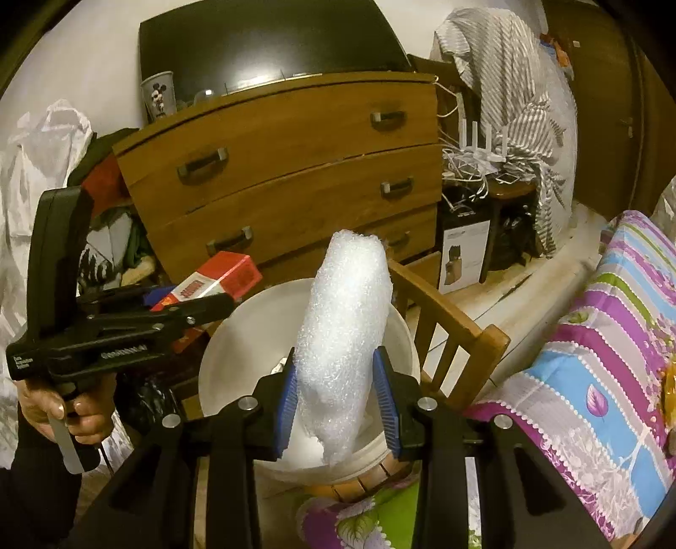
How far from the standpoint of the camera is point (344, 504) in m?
0.261

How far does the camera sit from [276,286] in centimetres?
33.9

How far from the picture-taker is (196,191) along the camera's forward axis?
437mm

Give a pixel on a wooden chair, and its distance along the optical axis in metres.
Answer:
(456, 329), 0.281 metres

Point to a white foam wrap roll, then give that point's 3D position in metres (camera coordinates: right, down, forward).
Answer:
(344, 333), at (0.003, 0.021, 0.119)

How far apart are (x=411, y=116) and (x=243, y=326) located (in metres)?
0.610

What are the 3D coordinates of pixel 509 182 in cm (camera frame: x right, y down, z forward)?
(67.1, -41.4, 79.1)

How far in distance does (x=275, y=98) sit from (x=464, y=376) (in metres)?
0.567

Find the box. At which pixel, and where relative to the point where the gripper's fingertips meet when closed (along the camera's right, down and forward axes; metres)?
(215, 281), offset (-0.085, -0.042, 0.037)

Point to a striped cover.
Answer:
(612,359)

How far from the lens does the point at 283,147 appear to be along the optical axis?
466 mm

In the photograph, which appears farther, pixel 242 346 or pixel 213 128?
pixel 213 128

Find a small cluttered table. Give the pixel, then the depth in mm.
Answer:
(507, 169), 847 mm

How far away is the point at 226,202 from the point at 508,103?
1189mm

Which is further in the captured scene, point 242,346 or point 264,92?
point 264,92

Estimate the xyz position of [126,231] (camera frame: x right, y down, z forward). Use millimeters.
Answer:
(-476, -129, 433)

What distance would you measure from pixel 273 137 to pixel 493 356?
52.0 centimetres

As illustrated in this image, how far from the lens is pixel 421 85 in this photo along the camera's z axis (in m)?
0.487

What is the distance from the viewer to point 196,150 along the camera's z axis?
0.391 m

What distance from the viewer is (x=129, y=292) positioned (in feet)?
0.527

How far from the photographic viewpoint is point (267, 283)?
64.0 centimetres
